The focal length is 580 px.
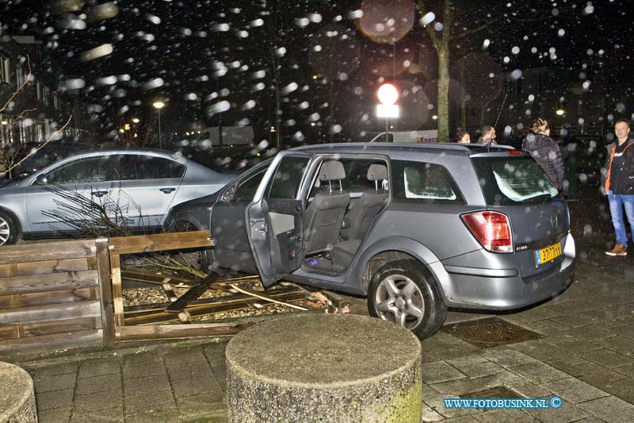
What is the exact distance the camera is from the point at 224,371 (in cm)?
441

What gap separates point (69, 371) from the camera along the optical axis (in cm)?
448

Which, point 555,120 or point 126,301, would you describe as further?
point 555,120

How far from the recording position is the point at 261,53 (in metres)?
36.7

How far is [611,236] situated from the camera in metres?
9.91

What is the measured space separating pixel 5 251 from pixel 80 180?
533 cm

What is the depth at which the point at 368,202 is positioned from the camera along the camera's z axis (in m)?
6.21

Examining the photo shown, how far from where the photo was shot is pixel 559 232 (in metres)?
5.26

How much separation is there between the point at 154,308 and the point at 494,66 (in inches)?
2273

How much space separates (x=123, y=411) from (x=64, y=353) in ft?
4.27

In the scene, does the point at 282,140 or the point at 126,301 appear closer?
the point at 126,301

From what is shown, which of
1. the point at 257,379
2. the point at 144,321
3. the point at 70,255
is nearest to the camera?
the point at 257,379

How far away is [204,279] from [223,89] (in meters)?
53.9

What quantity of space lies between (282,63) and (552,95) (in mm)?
31836

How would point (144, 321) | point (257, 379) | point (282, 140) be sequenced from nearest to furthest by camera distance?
point (257, 379), point (144, 321), point (282, 140)

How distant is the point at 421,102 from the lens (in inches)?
2195

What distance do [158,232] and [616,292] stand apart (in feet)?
22.4

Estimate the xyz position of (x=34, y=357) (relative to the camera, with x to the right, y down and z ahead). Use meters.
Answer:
(-2.29, 1.18, 4.75)

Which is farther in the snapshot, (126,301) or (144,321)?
(126,301)

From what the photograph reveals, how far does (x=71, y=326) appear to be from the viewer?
4.80 m

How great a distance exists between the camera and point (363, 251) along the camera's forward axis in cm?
539

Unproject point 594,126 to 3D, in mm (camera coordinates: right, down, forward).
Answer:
(24828, -7579, 52281)

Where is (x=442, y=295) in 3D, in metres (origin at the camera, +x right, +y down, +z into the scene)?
(1.05, 0.70, 4.89)
